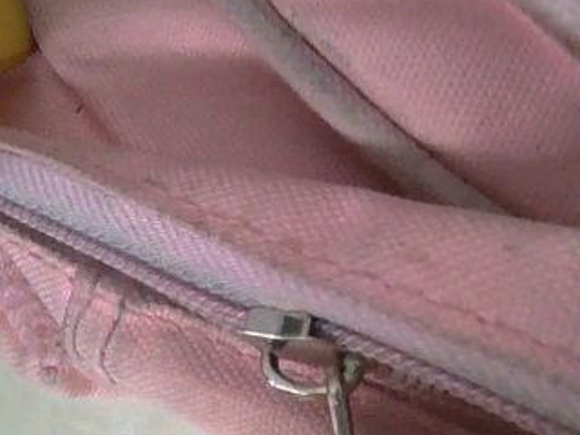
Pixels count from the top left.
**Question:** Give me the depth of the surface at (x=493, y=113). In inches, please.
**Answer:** About 3.3 inches

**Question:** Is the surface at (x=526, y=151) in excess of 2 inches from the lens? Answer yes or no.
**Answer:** Yes

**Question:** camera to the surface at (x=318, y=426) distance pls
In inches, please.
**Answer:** About 3.4 inches

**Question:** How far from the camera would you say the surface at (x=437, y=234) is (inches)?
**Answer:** About 2.9 inches

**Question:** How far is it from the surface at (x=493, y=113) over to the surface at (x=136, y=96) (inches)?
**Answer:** About 2.1 inches

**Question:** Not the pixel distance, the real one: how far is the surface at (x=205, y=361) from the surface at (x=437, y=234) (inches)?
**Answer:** About 1.4 inches

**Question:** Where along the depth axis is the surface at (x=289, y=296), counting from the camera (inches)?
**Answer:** About 3.0 inches

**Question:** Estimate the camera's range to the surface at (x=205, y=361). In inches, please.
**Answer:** About 3.7 inches

